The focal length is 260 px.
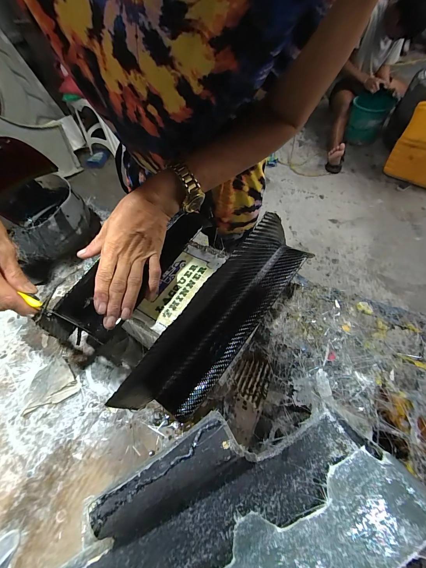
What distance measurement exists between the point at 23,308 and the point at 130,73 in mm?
274

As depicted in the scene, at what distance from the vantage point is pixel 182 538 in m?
0.255

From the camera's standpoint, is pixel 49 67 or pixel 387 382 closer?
pixel 387 382

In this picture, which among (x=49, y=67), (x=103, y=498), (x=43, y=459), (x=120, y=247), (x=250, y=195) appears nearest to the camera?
(x=103, y=498)

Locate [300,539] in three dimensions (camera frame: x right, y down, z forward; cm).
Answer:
(7.1, 20.7, 20.7)

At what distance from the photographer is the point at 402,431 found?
1.107 ft

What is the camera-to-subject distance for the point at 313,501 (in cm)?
24.9

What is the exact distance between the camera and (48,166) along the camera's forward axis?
54.3 cm

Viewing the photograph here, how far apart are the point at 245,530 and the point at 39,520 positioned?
275 millimetres

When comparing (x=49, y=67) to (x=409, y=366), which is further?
(x=49, y=67)

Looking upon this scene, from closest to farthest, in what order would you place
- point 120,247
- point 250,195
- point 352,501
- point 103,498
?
point 352,501
point 103,498
point 120,247
point 250,195

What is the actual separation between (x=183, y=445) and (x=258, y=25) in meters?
0.377

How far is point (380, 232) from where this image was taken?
144.1 cm

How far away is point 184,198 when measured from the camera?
335 mm

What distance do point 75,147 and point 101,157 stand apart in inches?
8.00

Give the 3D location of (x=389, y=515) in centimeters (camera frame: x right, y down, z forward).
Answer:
(14.0, 18.4, 20.2)

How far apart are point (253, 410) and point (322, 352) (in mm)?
142

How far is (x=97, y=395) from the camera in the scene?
1.322 feet

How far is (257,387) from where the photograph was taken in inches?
15.21

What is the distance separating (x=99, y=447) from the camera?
14.16 inches

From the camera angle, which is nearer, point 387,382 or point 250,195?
point 387,382

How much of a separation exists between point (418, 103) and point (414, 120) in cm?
10.2

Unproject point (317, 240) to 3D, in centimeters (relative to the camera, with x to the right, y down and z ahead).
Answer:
(60.3, -25.4, 147.7)
